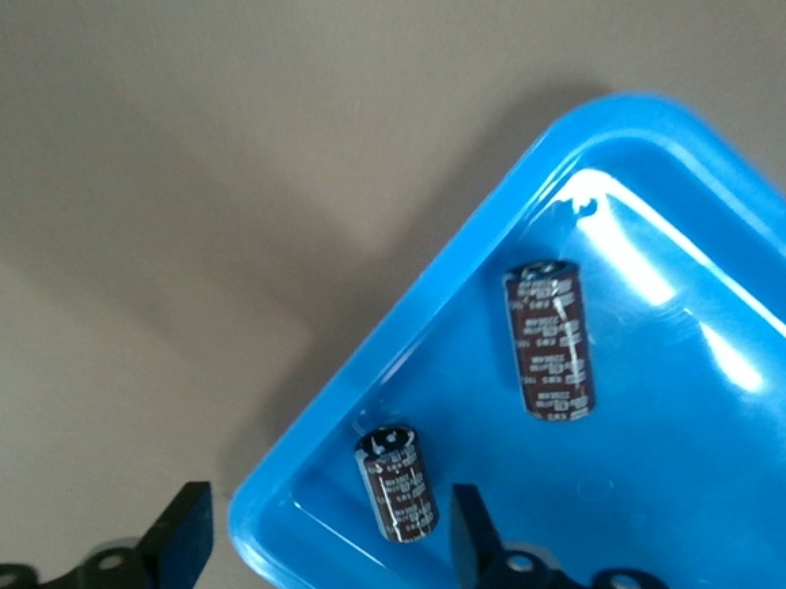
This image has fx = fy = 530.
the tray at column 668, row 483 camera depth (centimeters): 24.6
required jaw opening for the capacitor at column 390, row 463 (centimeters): 2.7
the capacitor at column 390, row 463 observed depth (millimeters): 228
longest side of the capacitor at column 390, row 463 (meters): 0.052
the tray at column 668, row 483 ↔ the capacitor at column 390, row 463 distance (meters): 0.133
